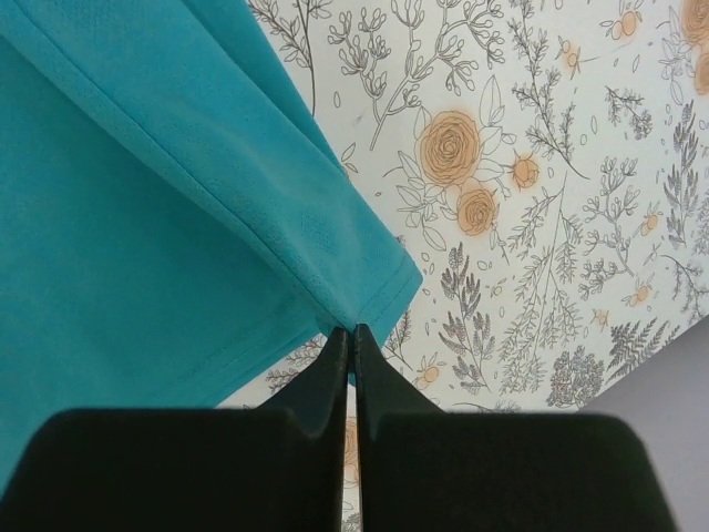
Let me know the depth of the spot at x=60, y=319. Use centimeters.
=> ~17.9 centimeters.
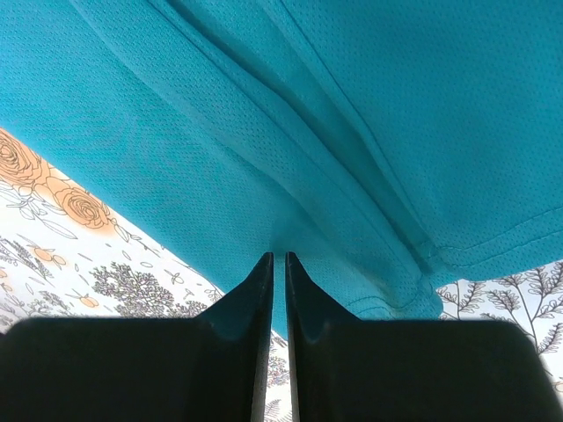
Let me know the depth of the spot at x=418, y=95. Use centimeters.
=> ~10.0 centimeters.
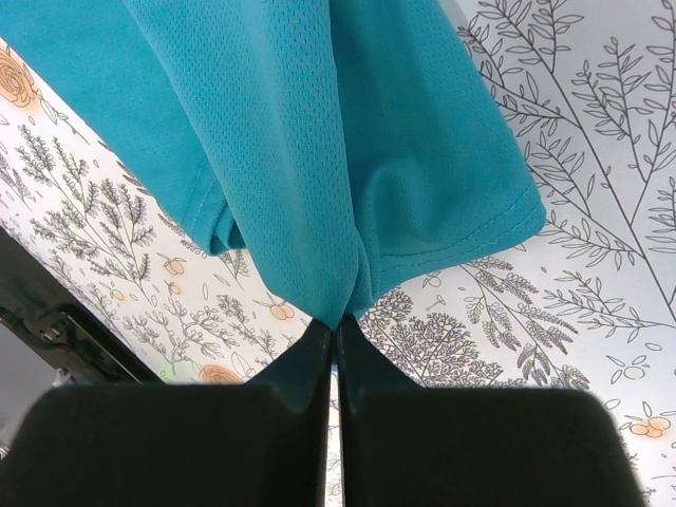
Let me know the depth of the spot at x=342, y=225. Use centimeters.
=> ~11.6 centimeters.
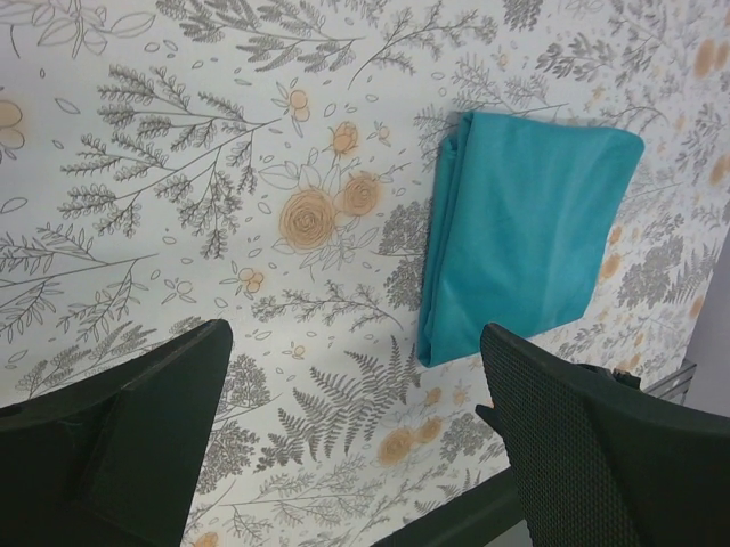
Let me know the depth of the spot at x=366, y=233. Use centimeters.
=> ~31.2 centimeters.
